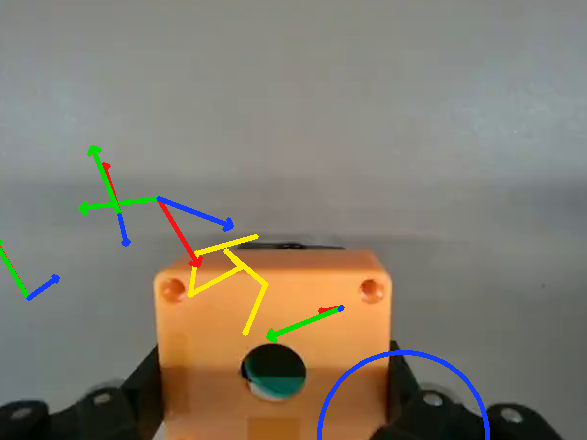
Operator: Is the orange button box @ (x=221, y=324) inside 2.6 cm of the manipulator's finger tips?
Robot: no
